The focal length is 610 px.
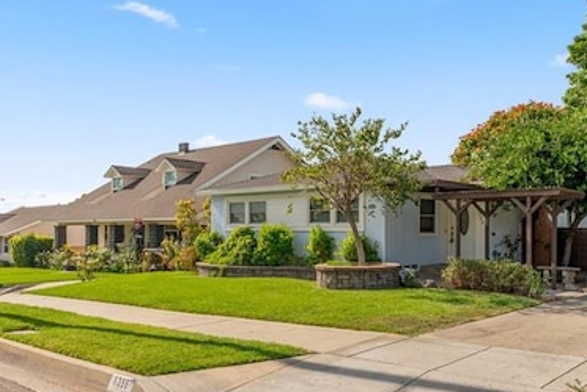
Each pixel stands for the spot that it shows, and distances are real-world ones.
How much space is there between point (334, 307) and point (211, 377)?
554 cm

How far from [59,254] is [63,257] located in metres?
0.48

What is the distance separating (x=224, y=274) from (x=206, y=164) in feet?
41.1

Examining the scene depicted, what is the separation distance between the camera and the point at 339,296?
47.4 feet

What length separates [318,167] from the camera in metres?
16.6

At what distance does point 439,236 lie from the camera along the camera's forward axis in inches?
814

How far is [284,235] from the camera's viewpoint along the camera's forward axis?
21150 millimetres

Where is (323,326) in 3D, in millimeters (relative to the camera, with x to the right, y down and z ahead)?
(545, 2361, 10942)

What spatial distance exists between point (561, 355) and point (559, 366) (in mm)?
683

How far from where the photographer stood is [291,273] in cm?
2015

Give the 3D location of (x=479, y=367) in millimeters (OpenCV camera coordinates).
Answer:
(2298, 2125, 7369)

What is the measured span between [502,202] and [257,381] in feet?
45.9

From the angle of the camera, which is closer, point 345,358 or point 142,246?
point 345,358

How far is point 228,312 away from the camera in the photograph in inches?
507

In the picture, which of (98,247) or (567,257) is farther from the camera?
(98,247)

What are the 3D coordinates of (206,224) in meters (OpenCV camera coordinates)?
(-3.74, 1.26, 26.92)

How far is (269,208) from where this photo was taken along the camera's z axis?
2268cm

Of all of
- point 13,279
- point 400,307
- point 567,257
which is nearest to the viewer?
point 400,307

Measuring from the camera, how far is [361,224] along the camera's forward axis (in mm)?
19318

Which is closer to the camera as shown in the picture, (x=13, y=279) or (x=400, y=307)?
(x=400, y=307)

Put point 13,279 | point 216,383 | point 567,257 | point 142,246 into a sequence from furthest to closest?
point 142,246 → point 13,279 → point 567,257 → point 216,383

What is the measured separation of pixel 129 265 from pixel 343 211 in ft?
46.1

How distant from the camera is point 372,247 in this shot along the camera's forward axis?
18709 mm
